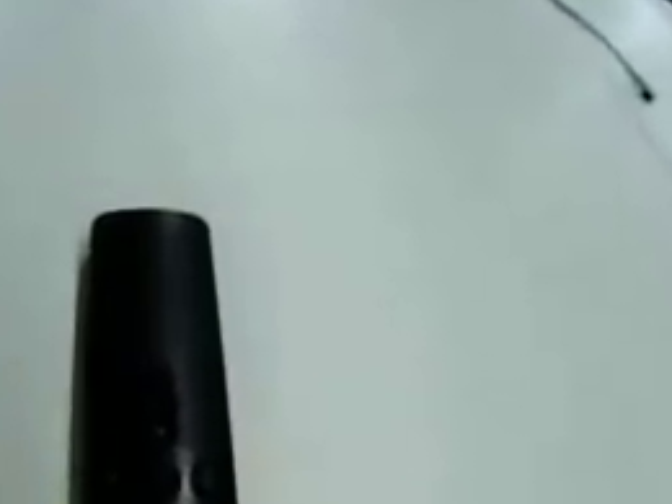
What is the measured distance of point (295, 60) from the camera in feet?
0.867

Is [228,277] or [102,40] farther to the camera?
[102,40]

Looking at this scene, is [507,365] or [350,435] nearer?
[350,435]

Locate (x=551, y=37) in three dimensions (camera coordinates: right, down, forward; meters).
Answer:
(0.190, -0.176, 0.407)

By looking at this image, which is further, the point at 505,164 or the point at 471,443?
the point at 505,164

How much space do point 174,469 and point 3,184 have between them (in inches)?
5.01

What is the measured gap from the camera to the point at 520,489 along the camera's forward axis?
0.156 m

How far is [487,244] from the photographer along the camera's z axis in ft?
0.713

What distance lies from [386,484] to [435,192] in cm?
12.4

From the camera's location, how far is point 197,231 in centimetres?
15.7

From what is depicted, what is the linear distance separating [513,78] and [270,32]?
0.504ft

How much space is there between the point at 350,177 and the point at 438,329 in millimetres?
70

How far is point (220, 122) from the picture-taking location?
0.219 metres

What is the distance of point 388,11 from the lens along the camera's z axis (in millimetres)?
335

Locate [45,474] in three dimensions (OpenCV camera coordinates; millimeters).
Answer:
(-72, 57, 117)

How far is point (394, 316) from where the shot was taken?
181 mm

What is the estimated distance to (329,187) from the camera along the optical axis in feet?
0.691

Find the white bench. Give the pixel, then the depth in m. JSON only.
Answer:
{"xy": [443, 249], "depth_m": 0.207}
